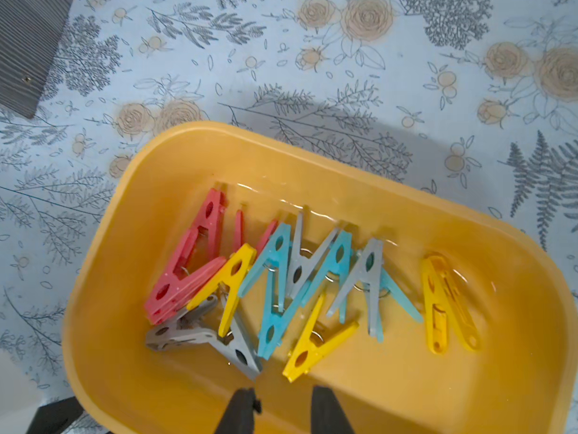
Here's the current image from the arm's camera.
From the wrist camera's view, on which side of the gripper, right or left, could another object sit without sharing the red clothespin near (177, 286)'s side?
right
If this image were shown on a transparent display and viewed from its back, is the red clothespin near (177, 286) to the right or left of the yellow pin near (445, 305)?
right
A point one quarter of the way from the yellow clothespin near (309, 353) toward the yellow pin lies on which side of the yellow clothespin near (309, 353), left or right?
right
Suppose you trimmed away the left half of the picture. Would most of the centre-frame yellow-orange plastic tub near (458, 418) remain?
yes
